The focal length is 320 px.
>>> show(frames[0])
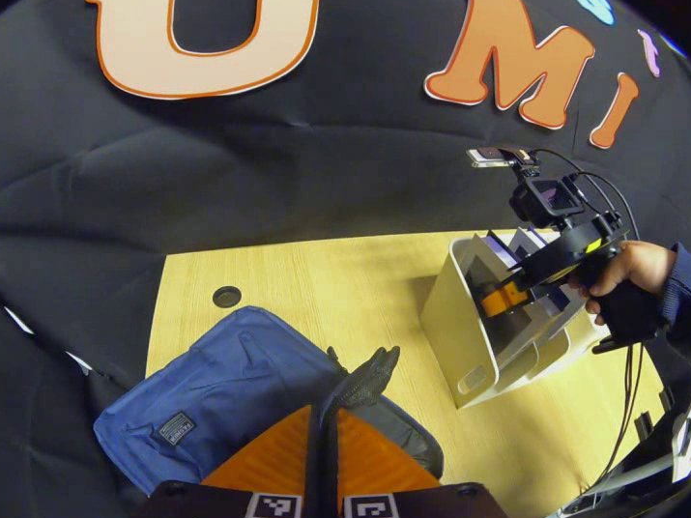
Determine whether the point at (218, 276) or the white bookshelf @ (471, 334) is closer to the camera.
white bookshelf @ (471, 334)
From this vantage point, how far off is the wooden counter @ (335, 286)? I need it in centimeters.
58.0
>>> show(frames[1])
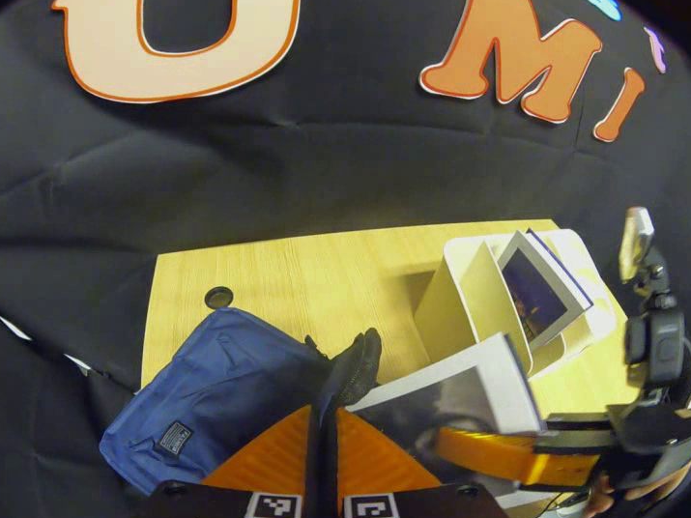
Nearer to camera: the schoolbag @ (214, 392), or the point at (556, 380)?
schoolbag @ (214, 392)
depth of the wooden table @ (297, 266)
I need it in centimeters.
59.2
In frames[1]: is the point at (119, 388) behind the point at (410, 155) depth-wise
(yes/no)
Yes
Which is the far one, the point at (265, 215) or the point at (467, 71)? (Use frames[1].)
point at (265, 215)
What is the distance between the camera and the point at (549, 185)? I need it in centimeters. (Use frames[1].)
64.0
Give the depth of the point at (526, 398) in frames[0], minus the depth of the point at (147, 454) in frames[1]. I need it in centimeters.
21.5
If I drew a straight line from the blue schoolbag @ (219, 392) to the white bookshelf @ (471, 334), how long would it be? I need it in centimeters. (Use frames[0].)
34.1
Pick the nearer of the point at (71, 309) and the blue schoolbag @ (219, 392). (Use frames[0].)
blue schoolbag @ (219, 392)
